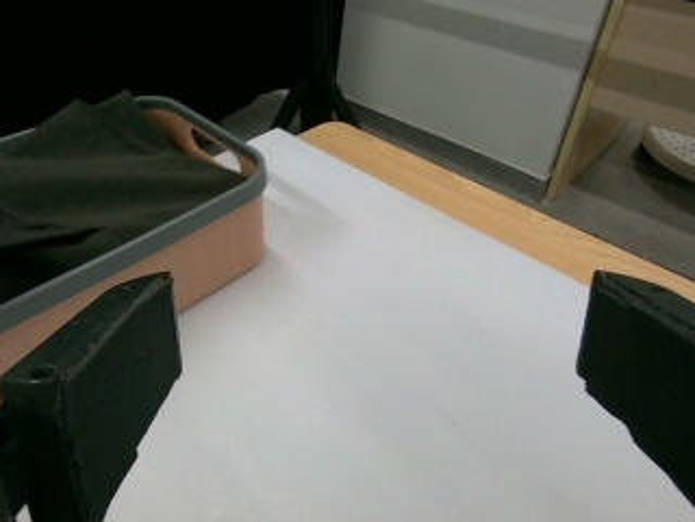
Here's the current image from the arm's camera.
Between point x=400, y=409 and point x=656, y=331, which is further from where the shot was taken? That would be point x=400, y=409.
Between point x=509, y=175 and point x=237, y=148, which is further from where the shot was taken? That would be point x=509, y=175.
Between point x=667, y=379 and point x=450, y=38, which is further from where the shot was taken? That would be point x=450, y=38.
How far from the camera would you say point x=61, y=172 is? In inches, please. Roughly 13.7 in from the viewpoint.
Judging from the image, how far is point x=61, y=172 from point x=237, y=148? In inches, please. They're about 5.2 in apart.
